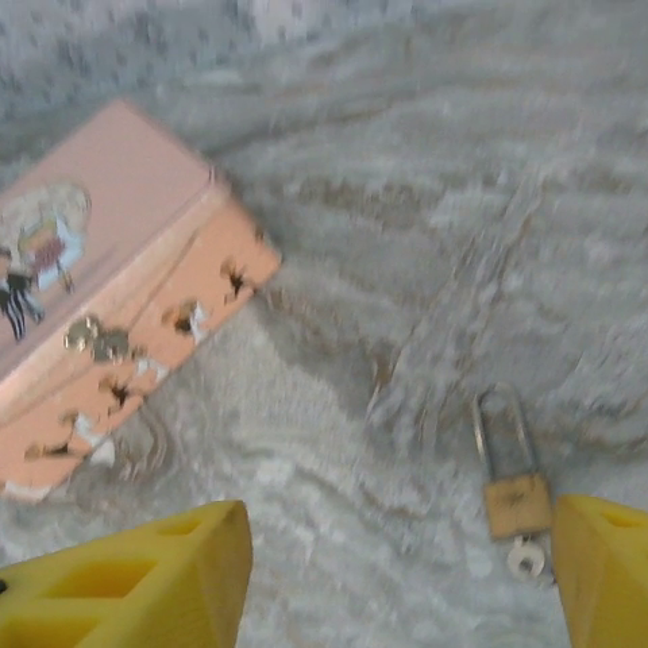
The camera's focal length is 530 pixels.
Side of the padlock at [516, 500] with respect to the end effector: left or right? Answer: For the padlock at [516, 500], it's right.
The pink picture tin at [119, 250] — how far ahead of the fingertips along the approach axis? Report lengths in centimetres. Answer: About 22.9 centimetres along the axis.
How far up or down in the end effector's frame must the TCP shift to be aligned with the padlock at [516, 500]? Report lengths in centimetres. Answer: Move the gripper 10.3 centimetres down.
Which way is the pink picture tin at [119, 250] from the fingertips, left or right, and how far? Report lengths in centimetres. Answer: 16.3 centimetres to the left.
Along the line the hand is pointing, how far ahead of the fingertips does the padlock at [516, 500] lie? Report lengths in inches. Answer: 4.5 inches ahead.
